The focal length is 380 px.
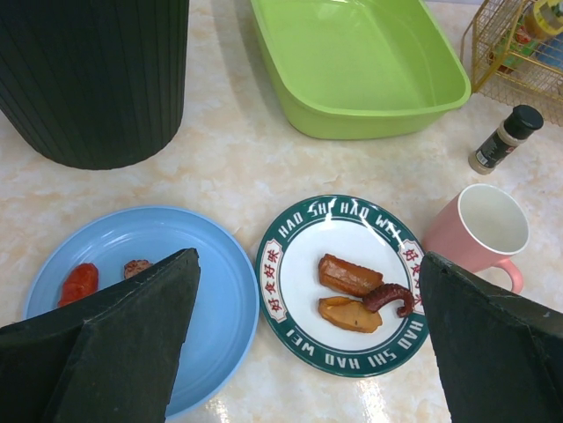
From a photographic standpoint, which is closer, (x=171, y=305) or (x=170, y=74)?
(x=171, y=305)

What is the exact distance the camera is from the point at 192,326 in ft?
1.193

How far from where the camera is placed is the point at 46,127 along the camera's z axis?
365mm

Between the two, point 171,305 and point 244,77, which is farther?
point 244,77

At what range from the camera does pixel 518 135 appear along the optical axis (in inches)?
18.35

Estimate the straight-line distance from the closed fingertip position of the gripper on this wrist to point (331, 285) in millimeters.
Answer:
262

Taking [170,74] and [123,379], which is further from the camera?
[170,74]

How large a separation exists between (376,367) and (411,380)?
0.051 meters

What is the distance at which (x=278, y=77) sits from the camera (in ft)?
1.484

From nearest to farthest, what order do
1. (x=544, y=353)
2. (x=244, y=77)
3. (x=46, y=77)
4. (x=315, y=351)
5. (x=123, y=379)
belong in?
(x=544, y=353) → (x=123, y=379) → (x=46, y=77) → (x=315, y=351) → (x=244, y=77)

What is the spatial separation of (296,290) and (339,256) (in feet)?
0.216

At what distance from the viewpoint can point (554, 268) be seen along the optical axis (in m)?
0.481

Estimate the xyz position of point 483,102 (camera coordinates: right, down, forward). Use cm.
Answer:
(34.2, -18.4, 61.9)

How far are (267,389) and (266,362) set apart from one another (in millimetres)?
24

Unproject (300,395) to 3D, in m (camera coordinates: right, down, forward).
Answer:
(0.018, 0.173, 0.357)

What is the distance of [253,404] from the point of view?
1.139 feet

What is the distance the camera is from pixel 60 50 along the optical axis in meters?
0.287

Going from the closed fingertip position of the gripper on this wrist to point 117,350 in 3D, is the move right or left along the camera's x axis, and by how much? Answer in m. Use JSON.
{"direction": "left", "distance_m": 0.047}

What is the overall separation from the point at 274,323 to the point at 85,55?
0.274 metres

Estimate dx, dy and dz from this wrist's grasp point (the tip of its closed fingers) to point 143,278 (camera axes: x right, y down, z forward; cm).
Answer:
(-5.0, 0.0, -3.5)

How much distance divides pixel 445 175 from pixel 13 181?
1.721 ft

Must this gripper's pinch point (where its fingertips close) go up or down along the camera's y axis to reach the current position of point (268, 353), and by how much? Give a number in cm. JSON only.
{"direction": "down", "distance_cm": 11.9}

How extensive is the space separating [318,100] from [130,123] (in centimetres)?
27.0

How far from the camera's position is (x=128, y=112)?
371 millimetres

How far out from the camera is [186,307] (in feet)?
0.451

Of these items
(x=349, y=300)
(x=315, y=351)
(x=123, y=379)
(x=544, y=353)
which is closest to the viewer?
(x=544, y=353)

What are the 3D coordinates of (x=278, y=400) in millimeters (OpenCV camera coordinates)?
(-2, 175, 352)
